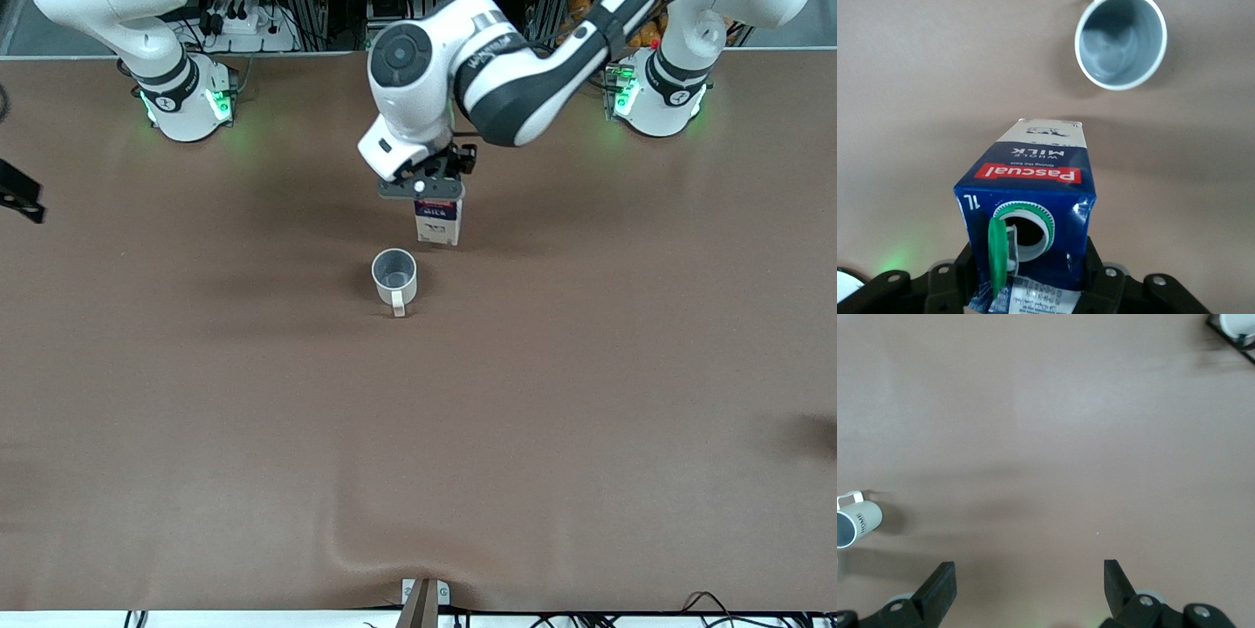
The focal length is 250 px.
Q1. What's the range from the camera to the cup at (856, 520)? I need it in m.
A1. Estimated at 0.540 m.

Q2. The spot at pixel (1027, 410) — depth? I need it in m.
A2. 0.591 m or so.

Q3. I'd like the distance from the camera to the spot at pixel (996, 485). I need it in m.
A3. Somewhere near 0.621 m.

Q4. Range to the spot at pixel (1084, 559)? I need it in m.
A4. 0.656 m or so.

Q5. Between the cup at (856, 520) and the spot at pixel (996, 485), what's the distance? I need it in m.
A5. Somewhere around 0.306 m.

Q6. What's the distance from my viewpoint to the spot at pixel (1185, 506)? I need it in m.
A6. I'd say 0.634 m.

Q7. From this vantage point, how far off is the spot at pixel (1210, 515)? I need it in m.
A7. Estimated at 0.639 m.

